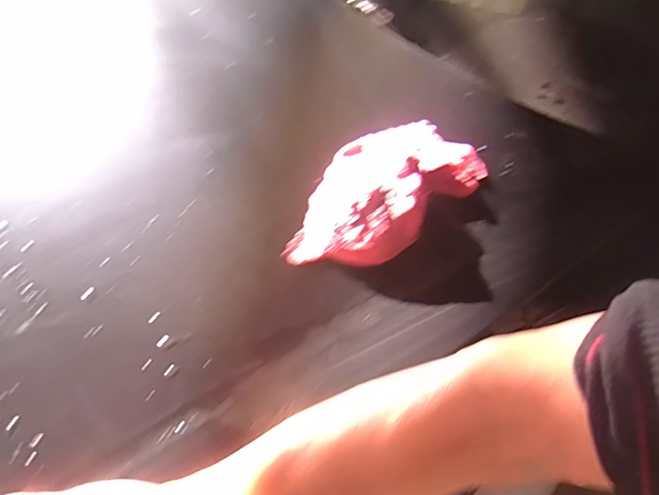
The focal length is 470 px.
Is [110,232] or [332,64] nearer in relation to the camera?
[110,232]

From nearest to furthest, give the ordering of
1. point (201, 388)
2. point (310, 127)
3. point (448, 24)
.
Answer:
1. point (201, 388)
2. point (310, 127)
3. point (448, 24)

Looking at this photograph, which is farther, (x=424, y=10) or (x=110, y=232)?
(x=424, y=10)

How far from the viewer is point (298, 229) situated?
0.458 metres

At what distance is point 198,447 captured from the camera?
1.281 ft

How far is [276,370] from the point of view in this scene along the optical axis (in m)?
0.428

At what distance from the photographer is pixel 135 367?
0.411 meters

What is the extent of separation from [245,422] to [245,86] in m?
0.337

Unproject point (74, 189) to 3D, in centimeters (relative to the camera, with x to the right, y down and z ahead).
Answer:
(-24.4, -5.4, 45.0)

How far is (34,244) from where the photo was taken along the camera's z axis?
437mm

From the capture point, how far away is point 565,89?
1.916 feet

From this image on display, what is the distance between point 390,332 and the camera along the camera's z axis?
0.448 meters

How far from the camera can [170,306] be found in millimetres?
433

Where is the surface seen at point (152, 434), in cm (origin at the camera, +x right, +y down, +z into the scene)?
(-15.2, 16.1, 39.2)

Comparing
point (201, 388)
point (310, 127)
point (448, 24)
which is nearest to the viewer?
point (201, 388)

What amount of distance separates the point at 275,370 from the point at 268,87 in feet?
0.961

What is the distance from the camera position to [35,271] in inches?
16.90

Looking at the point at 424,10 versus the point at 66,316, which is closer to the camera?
the point at 66,316

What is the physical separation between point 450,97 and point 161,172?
0.321m

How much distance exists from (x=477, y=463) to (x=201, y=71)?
17.74 inches

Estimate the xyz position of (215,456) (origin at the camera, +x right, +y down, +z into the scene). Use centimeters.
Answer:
(-9.7, 17.9, 38.8)

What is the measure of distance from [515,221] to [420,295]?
0.133 metres

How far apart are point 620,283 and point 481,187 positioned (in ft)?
0.619
